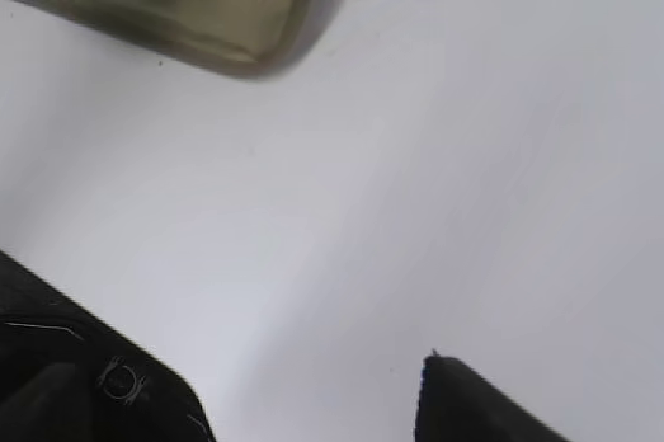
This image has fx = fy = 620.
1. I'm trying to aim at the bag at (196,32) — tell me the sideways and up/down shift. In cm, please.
left by 3.0 and up by 5.3
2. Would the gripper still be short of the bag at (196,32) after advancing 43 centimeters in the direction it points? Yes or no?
no
